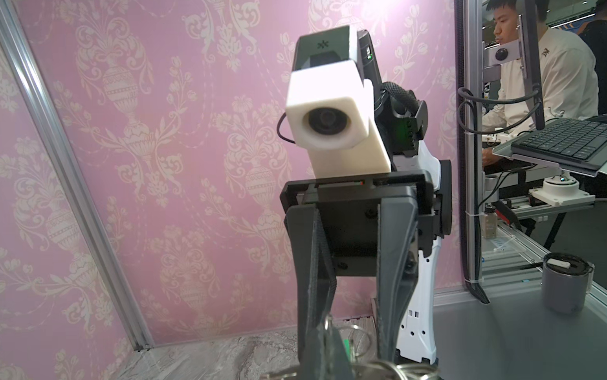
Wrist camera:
Work out how far point column 408, row 144 is from the camera's viewpoint. Answer in m. Format: JSON
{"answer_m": 0.262}
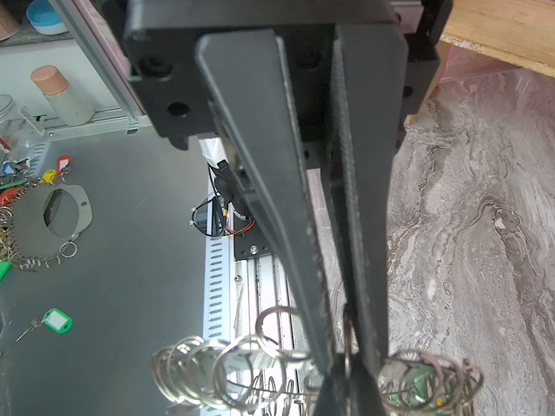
Work out how far point column 295, row 162 is from the camera's viewpoint. Answer in m. Format: JSON
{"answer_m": 0.078}
